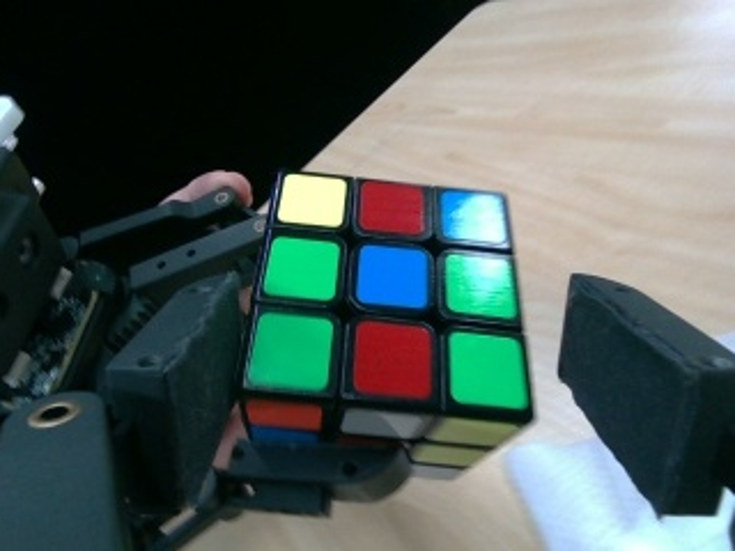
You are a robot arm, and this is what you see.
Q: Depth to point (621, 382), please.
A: The depth is 0.080 m.
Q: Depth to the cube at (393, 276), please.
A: The depth is 0.109 m.
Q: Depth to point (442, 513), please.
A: The depth is 0.224 m.
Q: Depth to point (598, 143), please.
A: The depth is 0.332 m.
